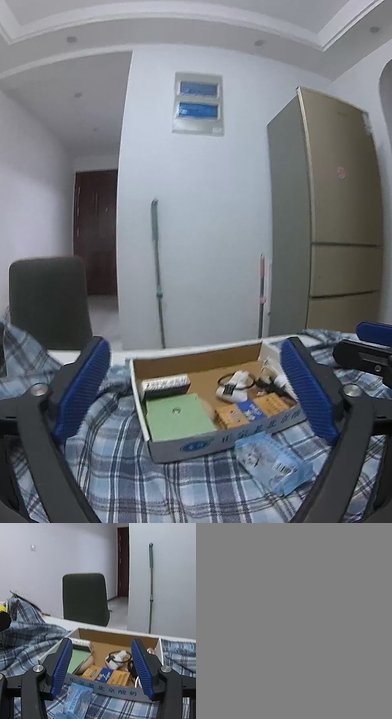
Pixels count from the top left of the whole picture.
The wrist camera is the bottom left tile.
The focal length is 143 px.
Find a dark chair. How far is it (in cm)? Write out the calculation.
Location: (85, 599)
Edge pixels: (62, 599), (107, 599)
Size in the image = 107 - 62 = 45 px
Real size ≈ 38.5 cm
Distance from the camera = focal length * real size / size in the image = 143 * 38.5 / 45 = 122.3 cm
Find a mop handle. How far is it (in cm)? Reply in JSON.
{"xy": [151, 586], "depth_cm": 132.2}
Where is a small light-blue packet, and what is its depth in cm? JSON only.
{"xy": [75, 705], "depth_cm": 16.6}
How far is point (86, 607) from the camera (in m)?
1.197
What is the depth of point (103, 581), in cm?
116.3
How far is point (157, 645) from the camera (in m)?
0.336
